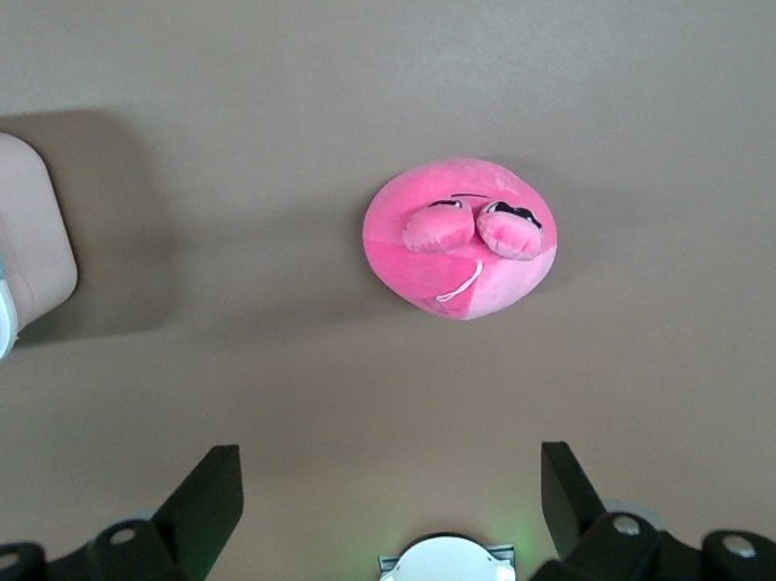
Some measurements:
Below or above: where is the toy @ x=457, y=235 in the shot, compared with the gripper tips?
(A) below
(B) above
B
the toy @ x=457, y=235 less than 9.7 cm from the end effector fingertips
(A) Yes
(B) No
B
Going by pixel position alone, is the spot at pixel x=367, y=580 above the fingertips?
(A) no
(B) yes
A
